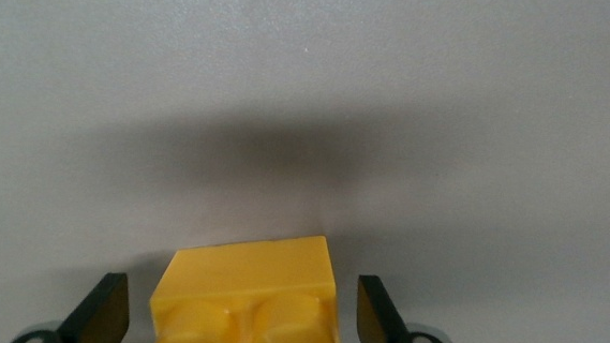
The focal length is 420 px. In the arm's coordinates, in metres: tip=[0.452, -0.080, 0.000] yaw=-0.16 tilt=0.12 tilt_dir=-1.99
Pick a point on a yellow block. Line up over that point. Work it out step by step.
Yellow block: pixel (246, 296)
Where the gripper would land: (244, 286)
Error right in the image ≈ 0.004 m
Error up in the image ≈ 0.014 m (measured in the arm's xy plane; from this camera angle, the point appears below the landing spot)
Image right, in the arm's axes = (cos(yaw), sin(yaw)) = (cos(-0.16), sin(-0.16)) = (0.987, -0.159)
Image up, in the arm's axes = (-sin(yaw), cos(yaw)) = (0.159, 0.987)
Move = error right × image right + error up × image up = 0.004 × (0.987, -0.159) + 0.014 × (0.159, 0.987) = (0.006, 0.013) m
Goal = tip + move = (0.452, -0.080) + (0.006, 0.013) = (0.458, -0.067) m
Distance to move = √(0.006² + 0.013²) = 0.014 m
Lined up before moving (within 0.02 m)? 0.014 < 0.02, so yes
